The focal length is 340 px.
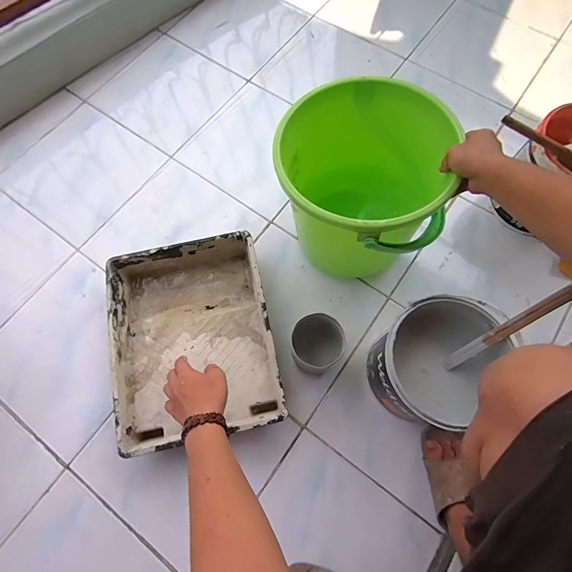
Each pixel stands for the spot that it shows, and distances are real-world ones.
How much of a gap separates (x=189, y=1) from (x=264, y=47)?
391 millimetres

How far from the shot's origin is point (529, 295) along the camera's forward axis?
0.691 meters

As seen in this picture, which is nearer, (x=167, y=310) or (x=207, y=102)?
(x=167, y=310)

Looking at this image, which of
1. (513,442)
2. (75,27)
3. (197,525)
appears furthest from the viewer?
(75,27)

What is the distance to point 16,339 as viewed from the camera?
27.05 inches

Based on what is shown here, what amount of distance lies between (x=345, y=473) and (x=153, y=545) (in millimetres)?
341

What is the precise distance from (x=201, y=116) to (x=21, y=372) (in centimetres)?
116.5

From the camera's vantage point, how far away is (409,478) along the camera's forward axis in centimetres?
59.4

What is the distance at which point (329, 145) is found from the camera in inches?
26.41

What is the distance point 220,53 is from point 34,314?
3.892 feet

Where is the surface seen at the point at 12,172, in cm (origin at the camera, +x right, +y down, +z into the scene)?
(-84.9, -35.2, 105.6)

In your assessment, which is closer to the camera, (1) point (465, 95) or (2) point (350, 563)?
(2) point (350, 563)

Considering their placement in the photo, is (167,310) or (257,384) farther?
(167,310)

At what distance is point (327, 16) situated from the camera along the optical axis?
3.266 ft

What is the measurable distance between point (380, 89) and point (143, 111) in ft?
3.456

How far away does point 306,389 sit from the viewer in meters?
0.631

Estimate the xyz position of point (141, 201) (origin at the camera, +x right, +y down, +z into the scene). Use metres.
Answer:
(-0.336, -0.197, 0.792)

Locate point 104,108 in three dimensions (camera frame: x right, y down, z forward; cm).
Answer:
(-59.1, -57.9, 110.8)

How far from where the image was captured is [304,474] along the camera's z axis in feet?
1.976

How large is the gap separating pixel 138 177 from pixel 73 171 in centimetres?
23.1

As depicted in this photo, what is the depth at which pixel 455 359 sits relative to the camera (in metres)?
0.526

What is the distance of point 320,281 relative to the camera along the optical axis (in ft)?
2.344

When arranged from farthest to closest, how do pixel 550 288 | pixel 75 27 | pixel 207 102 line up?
pixel 207 102, pixel 75 27, pixel 550 288
